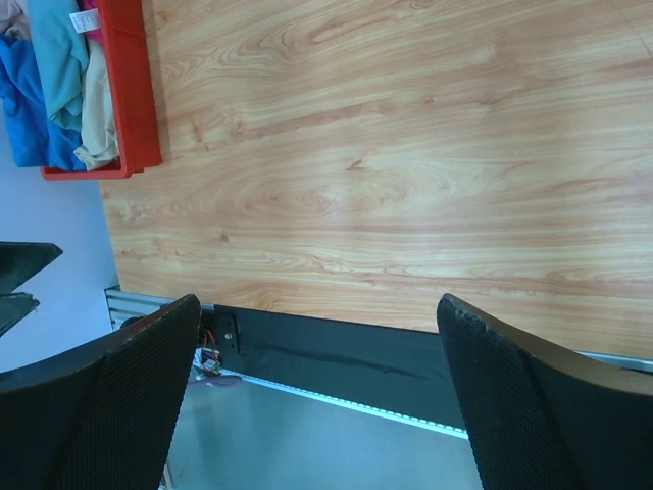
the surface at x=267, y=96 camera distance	0.526 meters
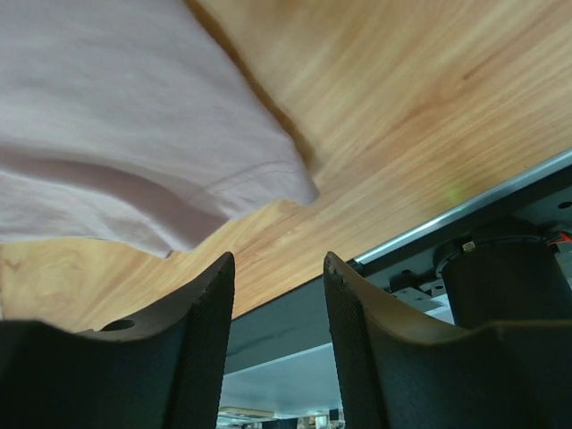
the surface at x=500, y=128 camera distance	0.155 meters
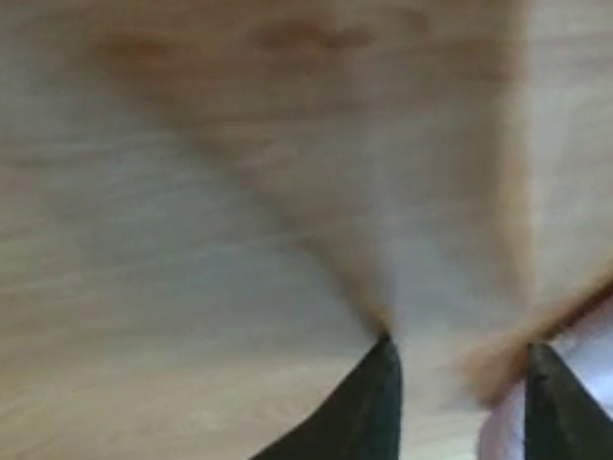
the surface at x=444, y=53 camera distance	0.081 meters
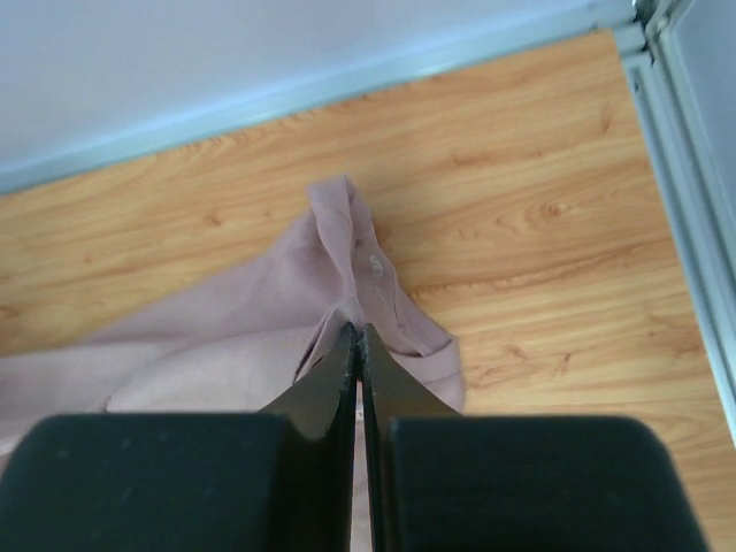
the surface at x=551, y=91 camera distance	0.393 meters
